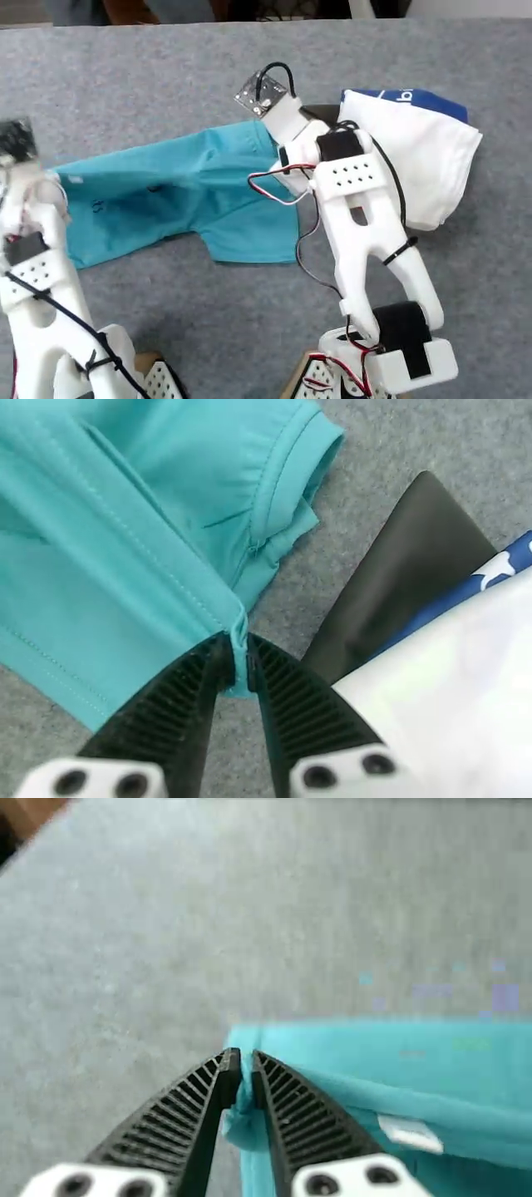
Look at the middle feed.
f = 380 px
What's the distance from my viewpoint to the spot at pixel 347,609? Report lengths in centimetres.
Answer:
It's 19.3 cm away.
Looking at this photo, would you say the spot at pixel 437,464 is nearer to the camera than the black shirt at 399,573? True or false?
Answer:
false
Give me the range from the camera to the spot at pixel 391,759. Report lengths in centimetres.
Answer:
I'd say 7.7 cm.
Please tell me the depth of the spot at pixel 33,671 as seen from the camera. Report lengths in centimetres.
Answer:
Around 18.9 cm.
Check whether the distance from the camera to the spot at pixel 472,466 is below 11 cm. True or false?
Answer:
false
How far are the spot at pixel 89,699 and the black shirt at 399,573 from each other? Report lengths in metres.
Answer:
Estimated: 0.171 m.
